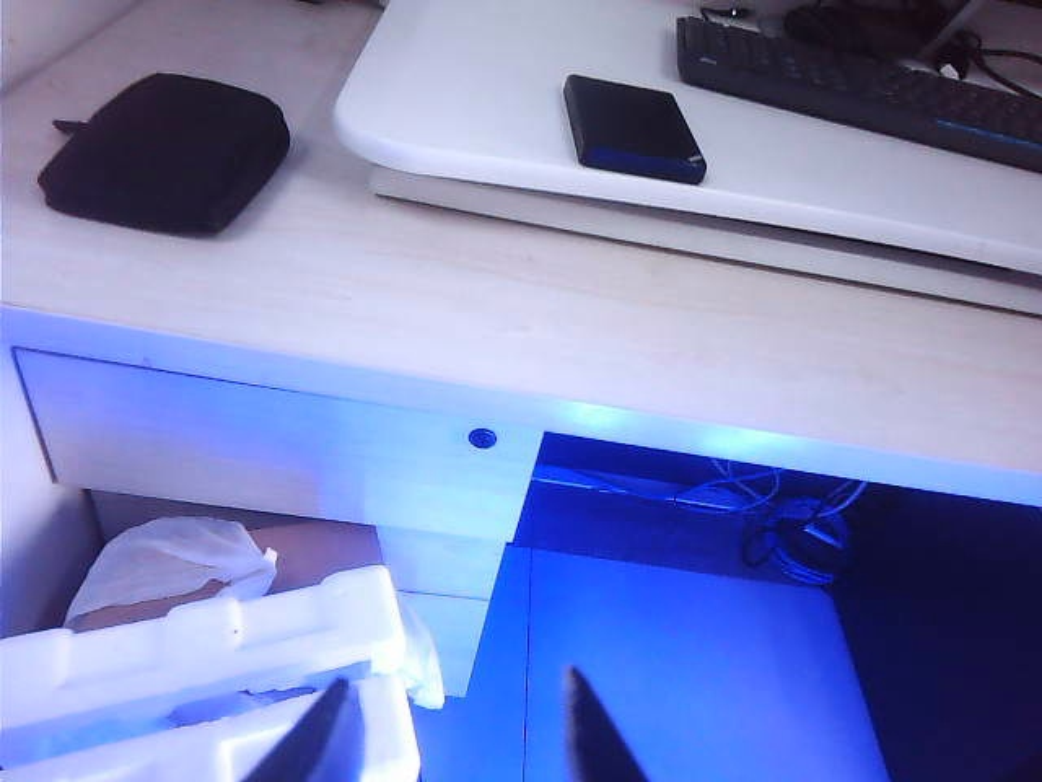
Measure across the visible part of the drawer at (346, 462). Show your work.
Real size: about 38.2 cm
Edges: (36, 415), (524, 490)
Size in the image = sqrt((524 - 36)^2 + (490 - 415)^2) = 494 px
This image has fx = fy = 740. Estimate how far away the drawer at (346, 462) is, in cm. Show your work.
Depth = focal length * real size / size in the image = 740 * 38.2 / 494 = 57.2 cm
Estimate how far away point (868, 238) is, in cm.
48.4
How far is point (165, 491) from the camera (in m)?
0.63
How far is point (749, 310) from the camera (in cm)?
47.9
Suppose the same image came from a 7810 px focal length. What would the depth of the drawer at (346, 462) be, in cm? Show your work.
Depth = focal length * real size / size in the image = 7810 * 38.2 / 494 = 603.9 cm
